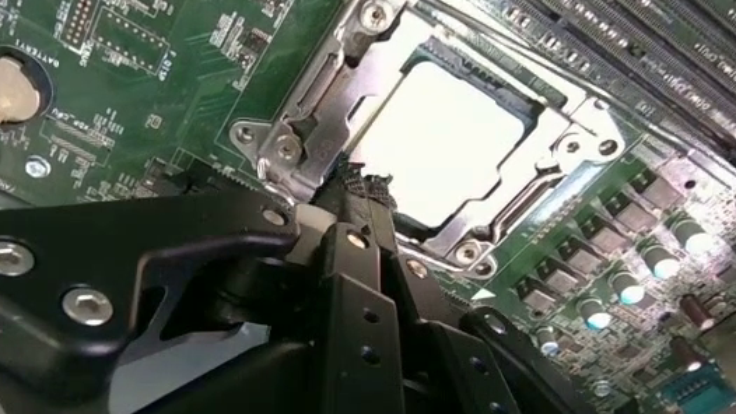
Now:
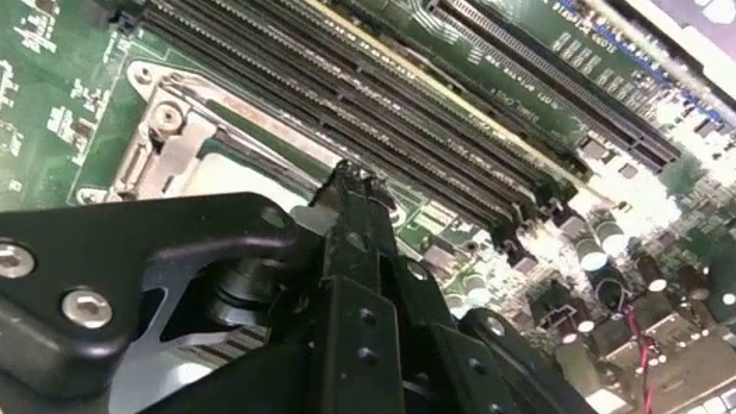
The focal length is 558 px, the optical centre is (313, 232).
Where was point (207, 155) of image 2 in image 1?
[414, 68]
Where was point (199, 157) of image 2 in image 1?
[403, 71]
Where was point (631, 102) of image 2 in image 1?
out of view
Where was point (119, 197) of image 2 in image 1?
[290, 128]
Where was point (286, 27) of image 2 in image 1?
out of view
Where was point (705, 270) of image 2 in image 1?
out of view
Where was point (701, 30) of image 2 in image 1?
out of view
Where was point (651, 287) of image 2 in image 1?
out of view
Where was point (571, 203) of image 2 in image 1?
out of view
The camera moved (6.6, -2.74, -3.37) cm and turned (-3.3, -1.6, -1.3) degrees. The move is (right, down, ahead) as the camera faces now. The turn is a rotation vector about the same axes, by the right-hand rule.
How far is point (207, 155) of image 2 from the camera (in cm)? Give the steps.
Match in image 1: (414, 68)
Lens distortion: small
With the camera's turn undone = (414, 68) rotated by (3.3, 1.6, 1.3) degrees = (436, 34)
Shift in x = 436 − 207 = 229 px
Pixels from centre = 436 − 313 = 123 px
Depth = (focal length × move right − pixels from centre × move ahead) ÷ shift = (558 × 6.6 − 123 × (-3.37)) ÷ 229 = (3682.8 − (-414.51)) ÷ 229 = 4097.31 ÷ 229 = 17.9 cm
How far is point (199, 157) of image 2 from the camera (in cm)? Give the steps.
Match in image 1: (403, 71)
Lens distortion: small
With the camera's turn undone = (403, 71) rotated by (3.3, 1.6, 1.3) degrees = (425, 37)
Shift in x = 425 − 199 = 226 px
Pixels from centre = 425 − 313 = 112 px
Depth = (focal length × move right − pixels from centre × move ahead) ÷ shift = (558 × 6.6 − 112 × (-3.37)) ÷ 226 = (3682.8 − (-377.44)) ÷ 226 = 4060.24 ÷ 226 = 18.0 cm
